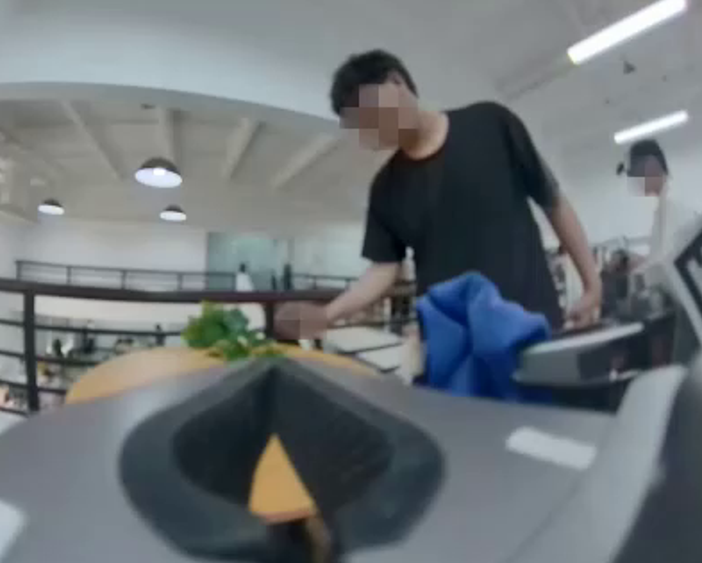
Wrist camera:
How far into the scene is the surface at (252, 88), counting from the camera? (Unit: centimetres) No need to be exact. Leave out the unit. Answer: 133
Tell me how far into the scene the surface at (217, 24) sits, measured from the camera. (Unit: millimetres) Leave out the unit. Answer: 1160
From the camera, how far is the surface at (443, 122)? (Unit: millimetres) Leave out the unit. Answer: 663
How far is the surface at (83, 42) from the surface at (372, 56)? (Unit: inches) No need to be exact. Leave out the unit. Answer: 72
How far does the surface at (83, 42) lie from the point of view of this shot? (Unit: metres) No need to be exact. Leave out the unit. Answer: 0.66
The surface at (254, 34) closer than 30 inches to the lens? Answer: No
